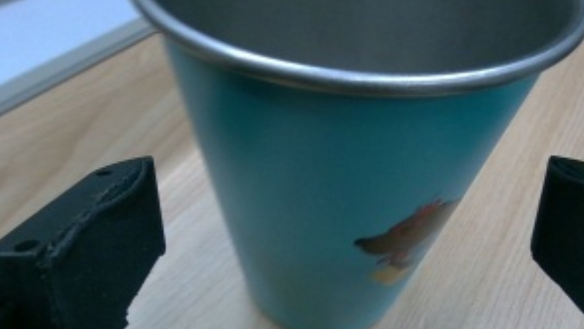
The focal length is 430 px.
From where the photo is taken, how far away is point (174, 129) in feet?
0.737

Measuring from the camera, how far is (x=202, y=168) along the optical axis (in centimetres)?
20.5

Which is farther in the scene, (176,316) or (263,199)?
(176,316)

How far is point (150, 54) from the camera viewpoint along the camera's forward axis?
0.271 m

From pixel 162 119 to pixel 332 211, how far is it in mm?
161

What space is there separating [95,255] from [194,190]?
12.4 cm

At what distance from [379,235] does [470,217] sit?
106 mm

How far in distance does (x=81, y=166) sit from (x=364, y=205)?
162 mm

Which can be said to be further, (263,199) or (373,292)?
(373,292)

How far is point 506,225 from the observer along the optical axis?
182 mm

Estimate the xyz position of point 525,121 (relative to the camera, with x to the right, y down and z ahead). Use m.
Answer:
(0.131, -0.025, 0.234)

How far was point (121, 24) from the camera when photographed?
27.0 cm

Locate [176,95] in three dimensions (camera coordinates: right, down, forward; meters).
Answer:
(-0.063, -0.038, 0.244)

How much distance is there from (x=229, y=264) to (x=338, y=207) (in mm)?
91

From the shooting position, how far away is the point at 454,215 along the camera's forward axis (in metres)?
0.186

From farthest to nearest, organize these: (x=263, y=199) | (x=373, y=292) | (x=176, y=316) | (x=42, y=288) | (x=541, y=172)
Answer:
(x=541, y=172), (x=176, y=316), (x=373, y=292), (x=263, y=199), (x=42, y=288)

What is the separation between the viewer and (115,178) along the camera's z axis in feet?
0.275

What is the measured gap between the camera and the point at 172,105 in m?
0.237

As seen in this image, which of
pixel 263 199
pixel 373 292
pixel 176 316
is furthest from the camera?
pixel 176 316

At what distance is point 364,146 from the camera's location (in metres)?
0.076

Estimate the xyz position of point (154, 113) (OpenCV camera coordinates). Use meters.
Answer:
(-0.072, -0.027, 0.233)

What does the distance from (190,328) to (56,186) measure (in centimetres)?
9.5
